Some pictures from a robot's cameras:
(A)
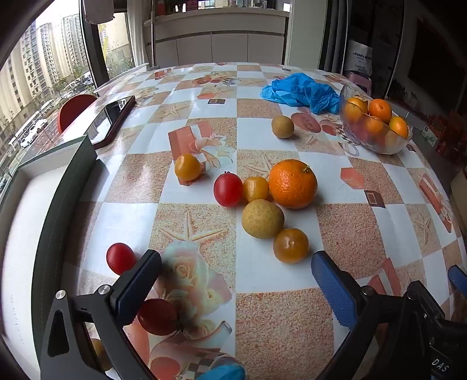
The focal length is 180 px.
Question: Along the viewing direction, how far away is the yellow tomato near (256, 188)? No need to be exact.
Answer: 0.13 metres.

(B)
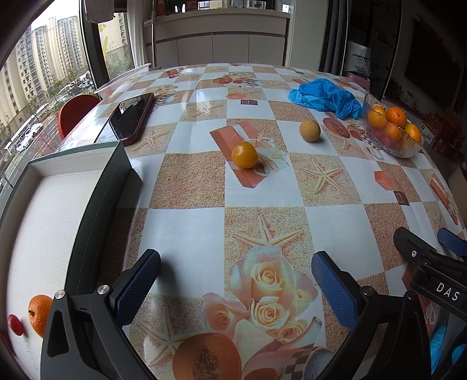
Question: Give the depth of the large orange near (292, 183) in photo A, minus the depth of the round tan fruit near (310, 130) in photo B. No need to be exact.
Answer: -0.06 metres.

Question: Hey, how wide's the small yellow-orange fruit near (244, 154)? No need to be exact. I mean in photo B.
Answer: 0.02 metres.

